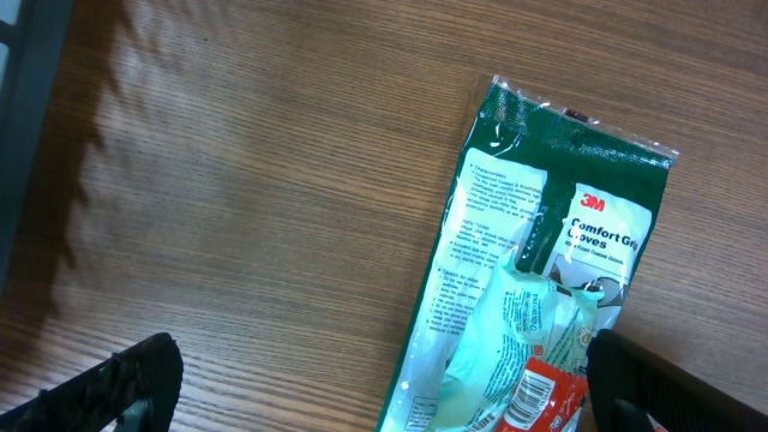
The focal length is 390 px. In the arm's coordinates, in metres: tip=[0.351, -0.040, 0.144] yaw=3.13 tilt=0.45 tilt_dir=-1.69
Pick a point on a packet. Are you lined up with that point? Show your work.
Packet: at (553, 203)
Going straight down, the gripper lands at: (369, 268)
Error right in the picture ≈ 0.114 m
Error up in the picture ≈ 0.043 m
Picture right, in the arm's axes = (cos(yaw), sin(yaw)) = (cos(3.13), sin(3.13)) = (-1.000, 0.012)
Picture up, in the arm's axes = (-sin(yaw), cos(yaw)) = (-0.012, -1.000)
Move = error right × picture right + error up × picture up = 0.114 × (-1.000, 0.012) + 0.043 × (-0.012, -1.000) = (-0.115, -0.042) m
New position = tip + move = (0.351, -0.040) + (-0.115, -0.042) = (0.236, -0.082) m
Distance to move = √((-0.115)² + (-0.042)²) = 0.122 m
Lined up (within 0.02 m)? 0.122 ≥ 0.02, so no
